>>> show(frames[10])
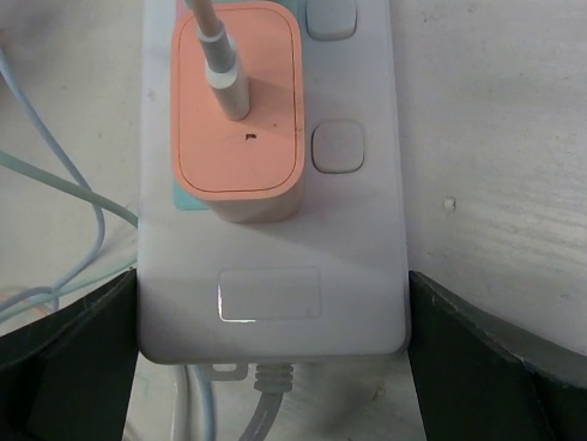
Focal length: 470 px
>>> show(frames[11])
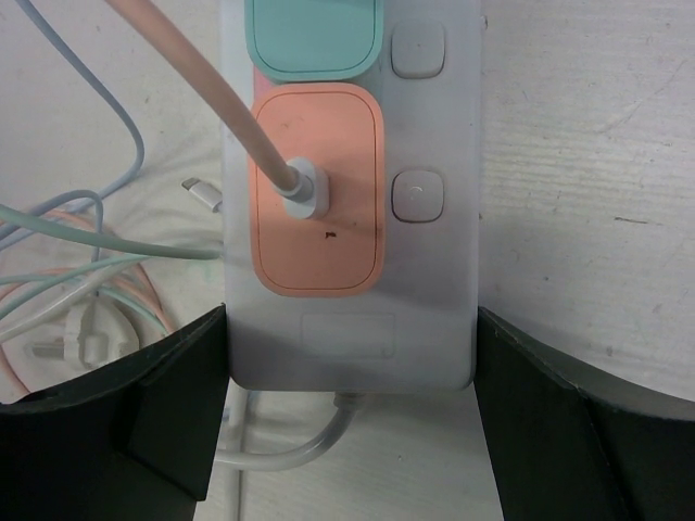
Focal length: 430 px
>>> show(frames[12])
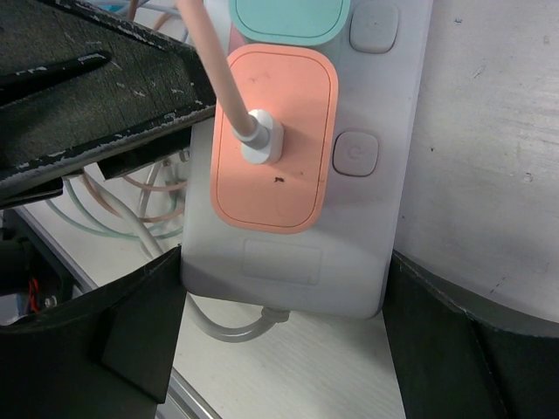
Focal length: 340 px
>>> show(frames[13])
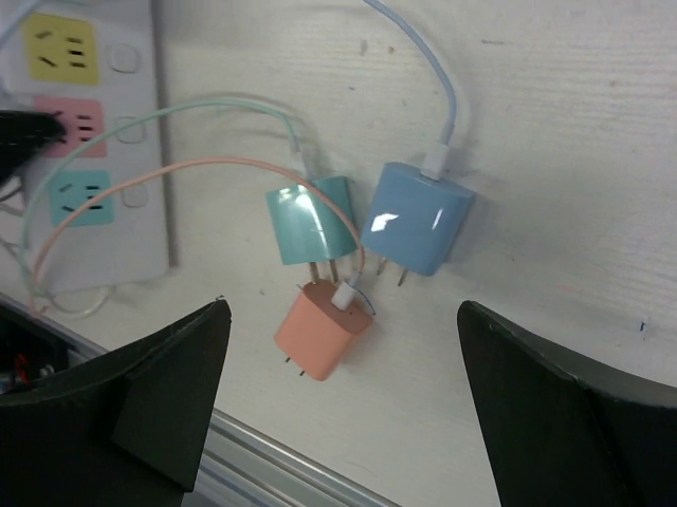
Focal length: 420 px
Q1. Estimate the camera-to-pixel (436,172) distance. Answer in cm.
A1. 20.0 centimetres

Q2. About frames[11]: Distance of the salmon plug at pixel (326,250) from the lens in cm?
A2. 11.1 centimetres

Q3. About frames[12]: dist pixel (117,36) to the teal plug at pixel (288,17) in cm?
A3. 4.6 centimetres

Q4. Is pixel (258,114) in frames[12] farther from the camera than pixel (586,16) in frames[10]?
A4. no

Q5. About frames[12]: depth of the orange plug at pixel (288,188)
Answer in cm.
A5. 9.8 centimetres

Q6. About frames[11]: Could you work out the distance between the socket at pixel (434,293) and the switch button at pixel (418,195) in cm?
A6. 2.9 centimetres

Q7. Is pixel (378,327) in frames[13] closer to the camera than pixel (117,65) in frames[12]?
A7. no

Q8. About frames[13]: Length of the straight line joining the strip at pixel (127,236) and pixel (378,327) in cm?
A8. 17.5 centimetres

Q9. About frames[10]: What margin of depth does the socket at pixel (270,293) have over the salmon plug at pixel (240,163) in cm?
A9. 3.1 centimetres

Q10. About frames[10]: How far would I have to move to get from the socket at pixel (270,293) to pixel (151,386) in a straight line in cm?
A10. 10.2 centimetres

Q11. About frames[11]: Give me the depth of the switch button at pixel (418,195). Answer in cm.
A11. 12.3 centimetres

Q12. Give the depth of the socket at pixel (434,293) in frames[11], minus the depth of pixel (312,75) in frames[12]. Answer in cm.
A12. 3.2 centimetres

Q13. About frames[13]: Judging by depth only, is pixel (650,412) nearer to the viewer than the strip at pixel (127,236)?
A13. yes

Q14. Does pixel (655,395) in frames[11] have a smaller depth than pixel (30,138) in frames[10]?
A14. yes

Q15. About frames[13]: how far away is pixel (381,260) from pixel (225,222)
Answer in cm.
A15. 11.3 centimetres

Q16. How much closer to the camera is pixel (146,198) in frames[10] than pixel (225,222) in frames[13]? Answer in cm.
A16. 13.9 centimetres

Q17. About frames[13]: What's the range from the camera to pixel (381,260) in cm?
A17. 23.1 centimetres

